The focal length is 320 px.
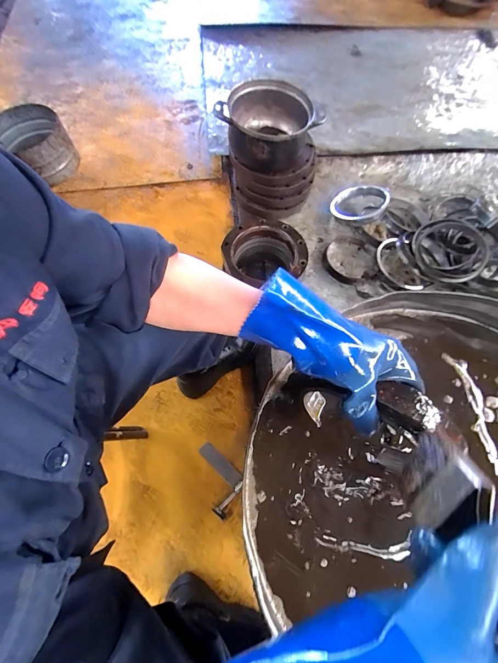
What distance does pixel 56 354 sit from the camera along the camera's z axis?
280mm

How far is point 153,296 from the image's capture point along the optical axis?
1.136 ft

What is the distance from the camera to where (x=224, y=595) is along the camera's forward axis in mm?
661

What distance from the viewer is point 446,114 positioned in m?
1.265

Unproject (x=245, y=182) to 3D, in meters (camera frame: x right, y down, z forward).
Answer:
(-0.011, -0.455, 0.964)

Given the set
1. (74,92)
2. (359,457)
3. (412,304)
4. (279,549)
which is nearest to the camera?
(279,549)

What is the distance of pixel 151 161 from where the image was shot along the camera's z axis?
1.198 m

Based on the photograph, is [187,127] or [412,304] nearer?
[412,304]

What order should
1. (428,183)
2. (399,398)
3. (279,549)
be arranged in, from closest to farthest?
1. (399,398)
2. (279,549)
3. (428,183)

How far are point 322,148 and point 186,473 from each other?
1.144 m

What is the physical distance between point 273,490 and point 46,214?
1.366 ft

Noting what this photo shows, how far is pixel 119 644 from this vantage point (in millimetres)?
299

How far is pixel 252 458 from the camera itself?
0.456 metres

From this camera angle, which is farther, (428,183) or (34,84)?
(34,84)

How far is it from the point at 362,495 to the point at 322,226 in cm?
81.6

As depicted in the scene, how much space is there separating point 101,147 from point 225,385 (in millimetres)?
1079

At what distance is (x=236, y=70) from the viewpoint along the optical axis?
1415 mm

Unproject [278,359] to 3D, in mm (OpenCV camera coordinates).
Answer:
(76, 72, 820)

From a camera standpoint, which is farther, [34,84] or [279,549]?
[34,84]

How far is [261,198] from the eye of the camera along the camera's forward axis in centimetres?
97.8

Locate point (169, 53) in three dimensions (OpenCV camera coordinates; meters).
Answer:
(-0.373, -1.307, 1.485)

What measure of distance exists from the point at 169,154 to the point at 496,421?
1281mm

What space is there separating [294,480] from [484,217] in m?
0.896
